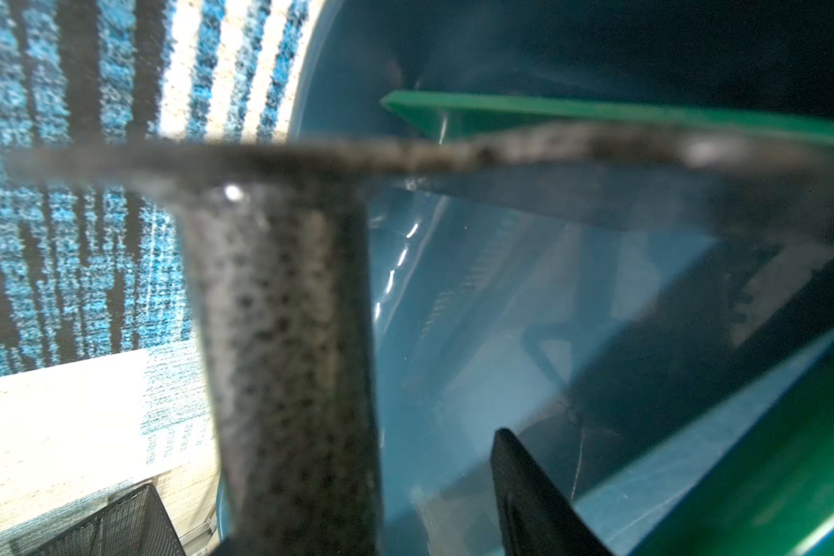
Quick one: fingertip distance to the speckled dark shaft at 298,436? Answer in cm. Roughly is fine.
Something like 6 centimeters.
